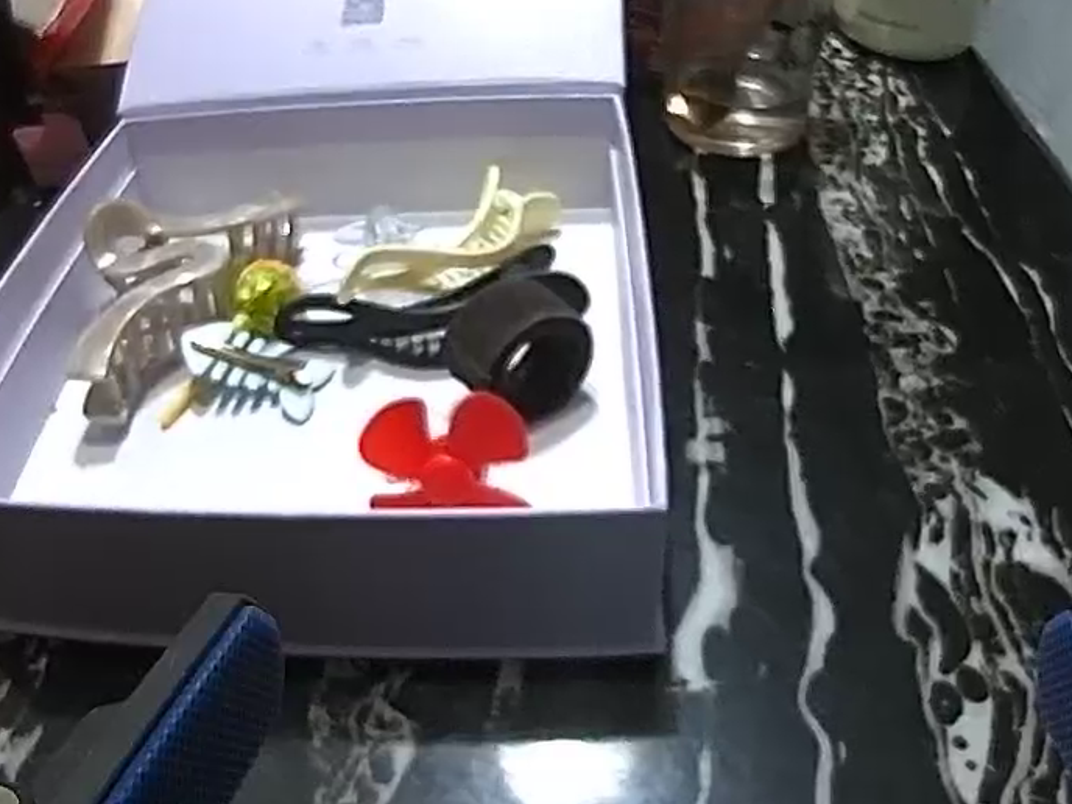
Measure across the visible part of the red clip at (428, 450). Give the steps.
Physical span ≈ 4.8 cm
Opposite edges: (360, 451), (527, 449)
Apparent span = sqrt((527 - 360)^2 + (451 - 449)^2) = 167 px
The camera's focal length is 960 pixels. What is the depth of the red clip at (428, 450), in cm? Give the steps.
Depth = focal length * physical span / apparent span = 960 * 4.8 / 167 = 27.6 cm
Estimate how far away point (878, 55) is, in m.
0.579
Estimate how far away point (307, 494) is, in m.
0.282
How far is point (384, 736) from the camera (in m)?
0.223
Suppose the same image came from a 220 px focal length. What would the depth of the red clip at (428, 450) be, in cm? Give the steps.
Depth = focal length * physical span / apparent span = 220 * 4.8 / 167 = 6.3 cm
